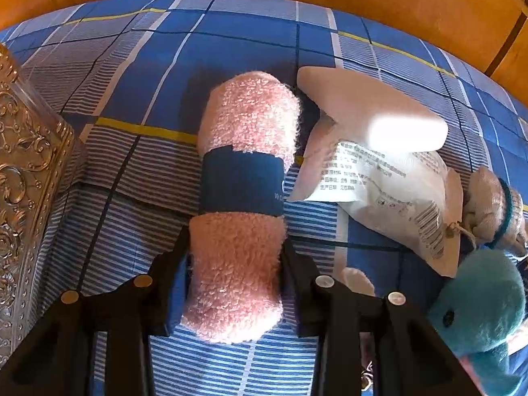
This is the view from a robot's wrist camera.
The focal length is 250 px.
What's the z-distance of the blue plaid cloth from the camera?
6.8 in.
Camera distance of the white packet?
4.3 in.
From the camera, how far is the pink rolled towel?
4.1 in.
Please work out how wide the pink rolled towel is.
1.4 in.
